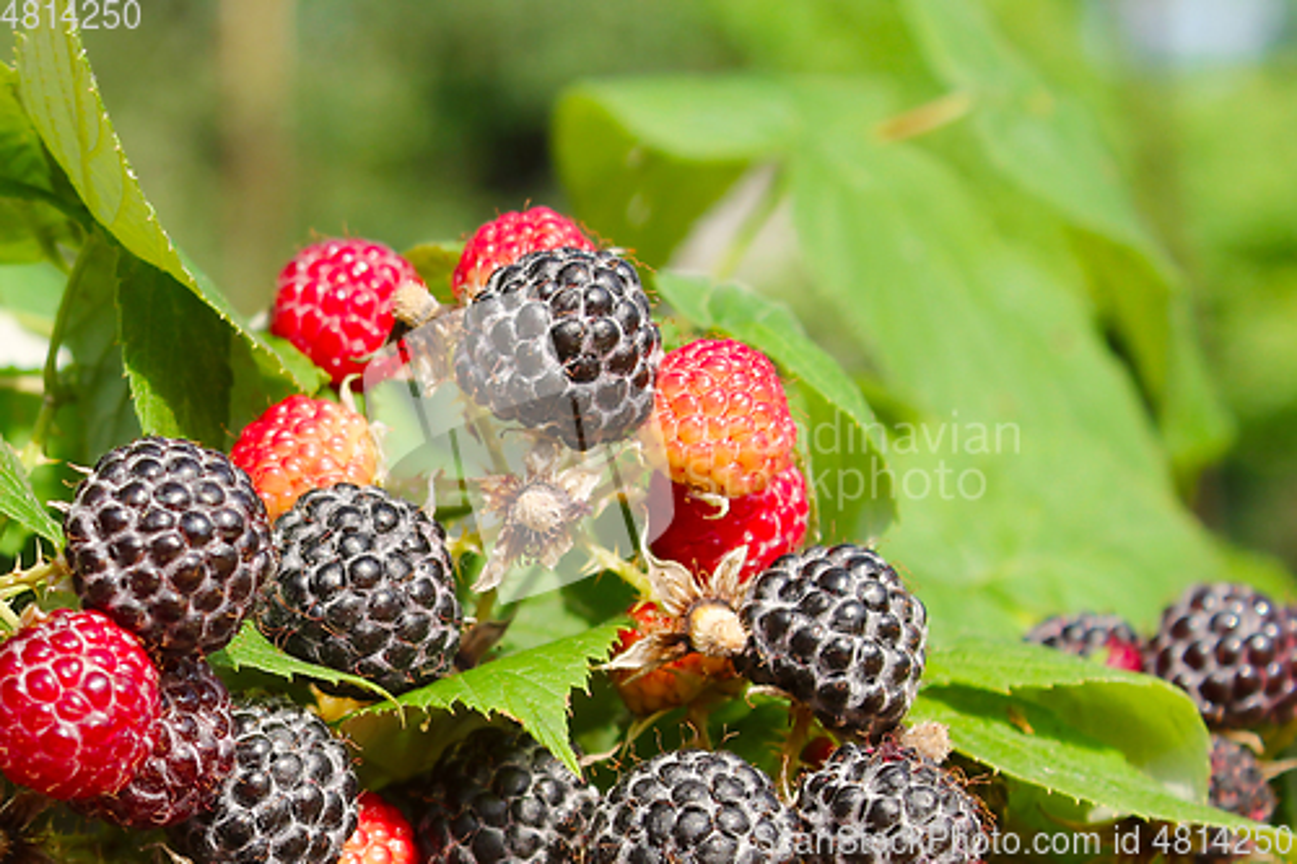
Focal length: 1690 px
<question>Estimate the real-world distance between the spot at <1267, 678> and the raspberry leaf @ <133, 221>. (in centimetres)</question>
<answer>10.9 centimetres.</answer>
<question>depth of the glossy black berry @ <169, 543>
(in centimetres)</question>
<answer>11.1 centimetres.</answer>
<question>Roughly how much farther back than the ripe black berry @ <364, 587> is the spot at <102, 380>, in centimetres?</question>
<answer>3.0 centimetres.</answer>
<question>Is the raspberry leaf @ <133, 221> nearer to the point the photo was taken from than the spot at <1267, 678>?</question>
<answer>Yes.</answer>
